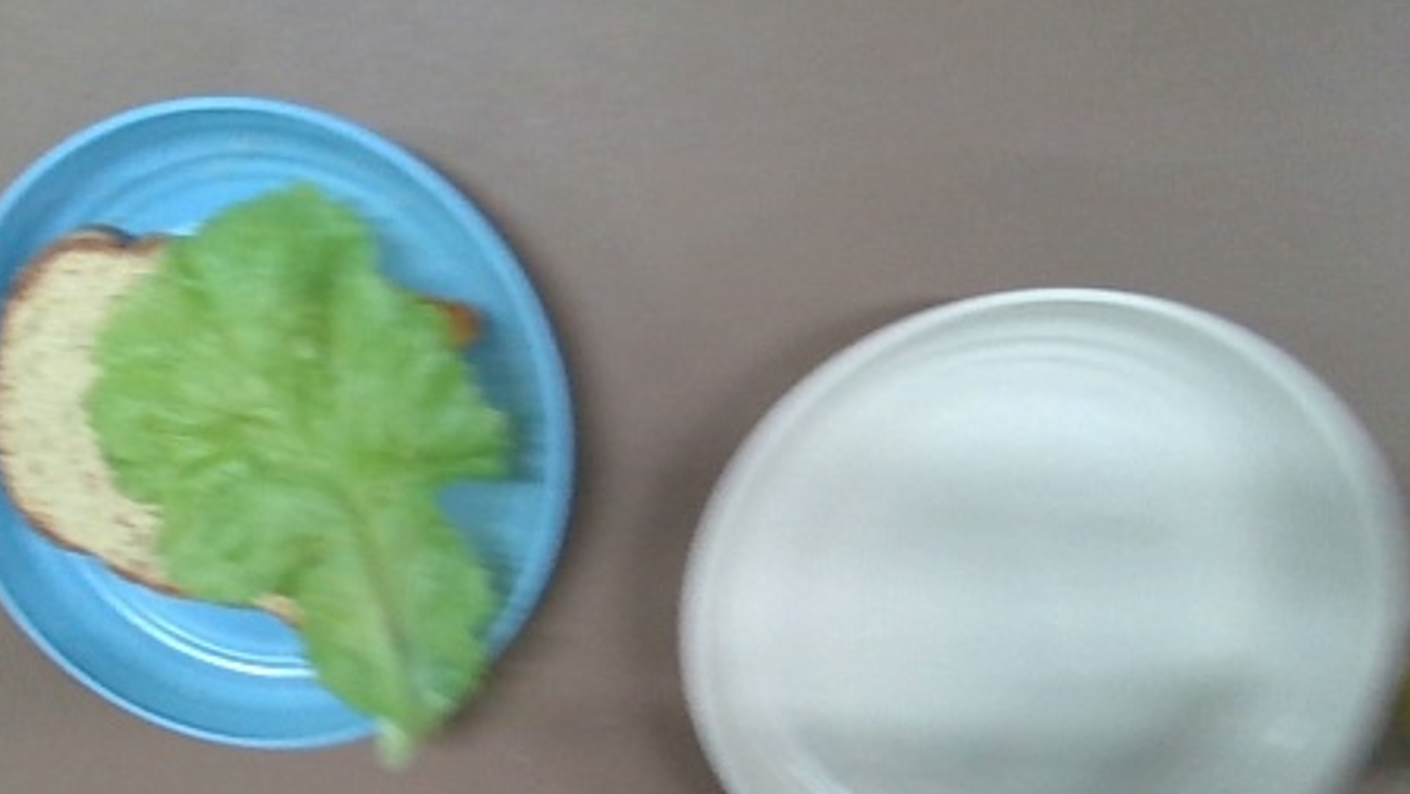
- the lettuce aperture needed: 105 mm
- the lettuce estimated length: 150 mm
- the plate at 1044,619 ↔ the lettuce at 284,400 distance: 238 mm
